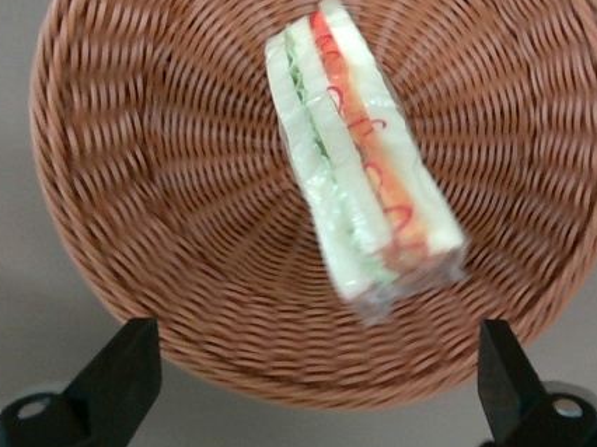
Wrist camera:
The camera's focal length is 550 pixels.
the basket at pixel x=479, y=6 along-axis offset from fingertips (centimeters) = 14
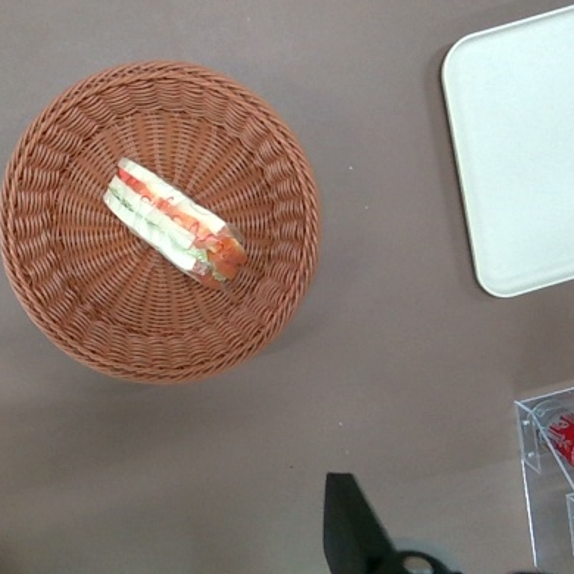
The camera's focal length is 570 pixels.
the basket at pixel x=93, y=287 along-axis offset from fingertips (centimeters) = 42
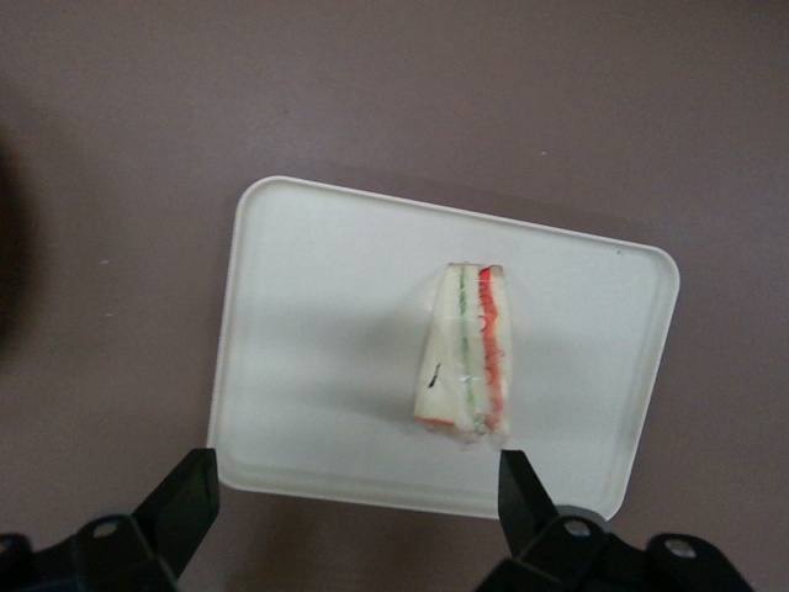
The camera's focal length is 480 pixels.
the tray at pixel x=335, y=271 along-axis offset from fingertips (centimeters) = 24
